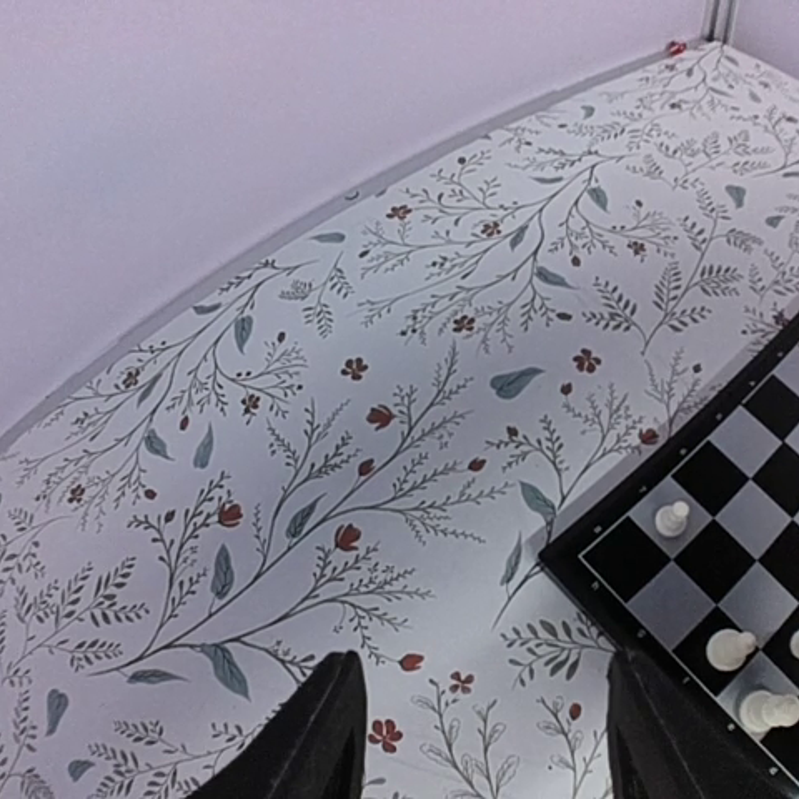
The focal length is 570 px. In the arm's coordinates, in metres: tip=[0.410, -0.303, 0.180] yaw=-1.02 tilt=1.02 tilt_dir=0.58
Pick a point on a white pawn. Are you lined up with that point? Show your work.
White pawn: at (728, 650)
Where the gripper would land, going straight down: (506, 702)
Offset right in the image: about 0.102 m
Offset up in the image: about 0.016 m
Image right, in the arm's axes = (cos(yaw), sin(yaw)) = (cos(-1.02), sin(-1.02)) = (0.523, -0.852)
Image up, in the arm's axes = (-sin(yaw), cos(yaw)) = (0.852, 0.523)
Move = offset right * image right + offset up * image up = 0.102 * (0.523, -0.852) + 0.016 * (0.852, 0.523) = (0.067, -0.079) m
Goal = tip + move = (0.410, -0.303) + (0.067, -0.079) = (0.477, -0.382) m
Length of the move = sqrt(0.067^2 + (-0.079)^2) = 0.104 m
Lined up (within 0.02 m)? 0.104 >= 0.02, so no
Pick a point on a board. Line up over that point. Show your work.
Board: at (768, 466)
Where the gripper would land, going straight down: (506, 702)
Offset right in the image: about 0.142 m
Offset up in the image: about 0.109 m
Image right, in the arm's axes = (cos(yaw), sin(yaw)) = (cos(-1.02), sin(-1.02)) = (0.523, -0.852)
Image up, in the arm's axes = (-sin(yaw), cos(yaw)) = (0.852, 0.523)
Move = offset right * image right + offset up * image up = 0.142 * (0.523, -0.852) + 0.109 * (0.852, 0.523) = (0.167, -0.064) m
Goal = tip + move = (0.410, -0.303) + (0.167, -0.064) = (0.577, -0.367) m
Length of the move = sqrt(0.167^2 + (-0.064)^2) = 0.179 m
Lined up before moving (within 0.02 m)? 0.179 >= 0.02, so no
